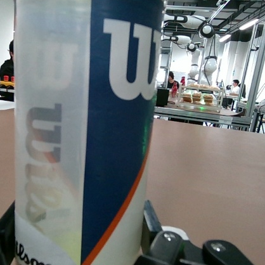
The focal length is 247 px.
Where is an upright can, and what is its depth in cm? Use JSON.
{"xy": [84, 123], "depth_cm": 8.7}
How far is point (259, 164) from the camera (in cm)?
59.6
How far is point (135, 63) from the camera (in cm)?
9.0
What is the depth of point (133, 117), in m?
0.094
